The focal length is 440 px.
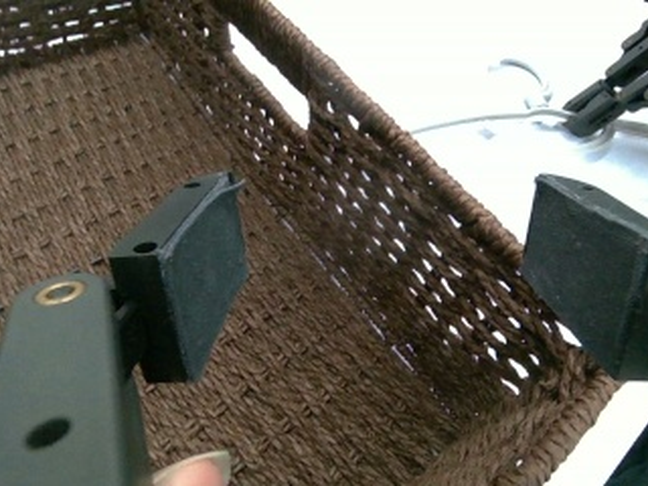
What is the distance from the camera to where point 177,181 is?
0.914ft

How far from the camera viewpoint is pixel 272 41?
0.198 metres

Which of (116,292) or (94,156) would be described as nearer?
(116,292)

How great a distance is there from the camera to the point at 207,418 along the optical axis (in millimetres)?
207

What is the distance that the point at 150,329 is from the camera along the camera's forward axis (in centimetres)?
8.2

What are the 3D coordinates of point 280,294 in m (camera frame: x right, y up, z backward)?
(-0.023, -0.028, -0.245)

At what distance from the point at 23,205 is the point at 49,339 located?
0.233 meters

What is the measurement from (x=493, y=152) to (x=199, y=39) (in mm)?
220

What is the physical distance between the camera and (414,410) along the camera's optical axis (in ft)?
0.714

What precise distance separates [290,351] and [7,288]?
14.5 centimetres

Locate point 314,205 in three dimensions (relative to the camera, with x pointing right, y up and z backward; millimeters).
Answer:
(-4, 20, -239)

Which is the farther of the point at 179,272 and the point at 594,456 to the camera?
the point at 594,456

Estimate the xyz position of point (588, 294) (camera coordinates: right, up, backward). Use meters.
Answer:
(0.056, -0.011, -0.088)

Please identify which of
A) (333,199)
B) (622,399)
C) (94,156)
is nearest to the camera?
(333,199)

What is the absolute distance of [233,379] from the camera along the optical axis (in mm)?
218

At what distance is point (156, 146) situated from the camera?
292mm

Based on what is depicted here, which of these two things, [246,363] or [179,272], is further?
[246,363]

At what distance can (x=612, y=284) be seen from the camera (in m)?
0.080

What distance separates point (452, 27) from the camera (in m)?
0.419

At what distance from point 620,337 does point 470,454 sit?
0.088 m

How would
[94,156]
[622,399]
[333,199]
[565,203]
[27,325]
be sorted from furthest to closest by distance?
[94,156] > [622,399] > [333,199] > [565,203] > [27,325]

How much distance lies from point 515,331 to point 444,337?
45mm

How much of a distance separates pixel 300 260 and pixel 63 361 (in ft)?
0.644
